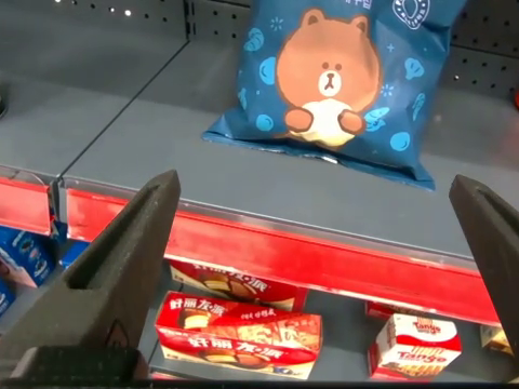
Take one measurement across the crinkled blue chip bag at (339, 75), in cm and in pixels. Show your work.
Actual size ≈ 16.8 cm
Opposite edges: (241, 59), (434, 92)
Apparent size = √((434 - 241)² + (92 - 59)²) = 196 px
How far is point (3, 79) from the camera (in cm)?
35.1
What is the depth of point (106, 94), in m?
0.355
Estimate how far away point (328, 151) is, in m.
0.319
